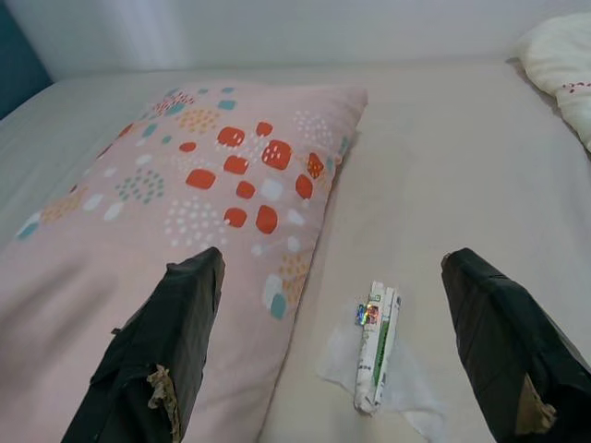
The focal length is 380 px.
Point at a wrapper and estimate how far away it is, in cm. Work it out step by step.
Pixel: (377, 346)
Edge pixels: (361, 346), (392, 351)
Span in pixels = √((392 − 361)² + (351 − 346)²) = 31 px
Real span ≈ 3.1 cm
Distance from the camera = focal length × real span / span in pixels = 380 × 3.1 / 31 = 38.0 cm
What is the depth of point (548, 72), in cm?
69.7
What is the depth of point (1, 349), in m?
0.295
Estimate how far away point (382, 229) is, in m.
0.519
